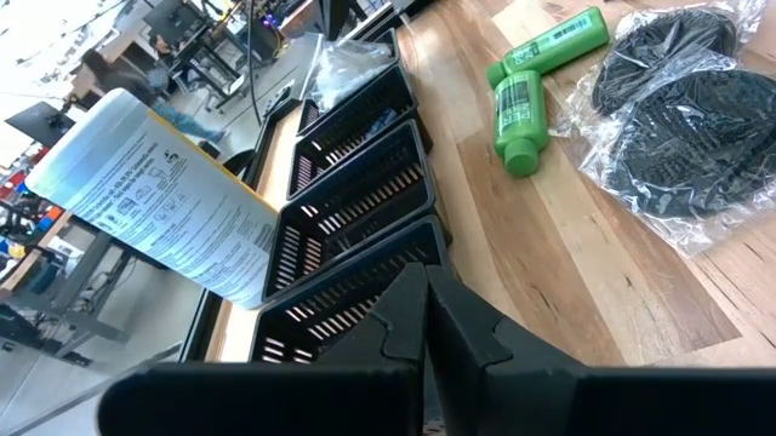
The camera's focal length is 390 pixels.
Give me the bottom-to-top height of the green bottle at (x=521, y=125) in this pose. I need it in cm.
2.4
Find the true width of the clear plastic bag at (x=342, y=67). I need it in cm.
9.6
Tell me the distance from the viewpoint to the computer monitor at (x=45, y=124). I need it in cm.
328.2
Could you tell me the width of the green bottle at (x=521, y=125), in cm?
3.7
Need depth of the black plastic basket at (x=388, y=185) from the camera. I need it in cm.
37.1
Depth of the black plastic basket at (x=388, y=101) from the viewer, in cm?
43.6
